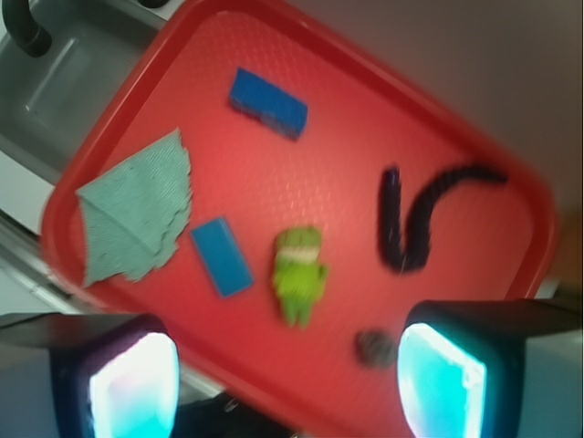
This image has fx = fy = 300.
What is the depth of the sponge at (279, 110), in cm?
28.2
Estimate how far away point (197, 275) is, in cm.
27.9
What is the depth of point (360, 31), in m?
0.28
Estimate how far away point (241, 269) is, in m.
0.28
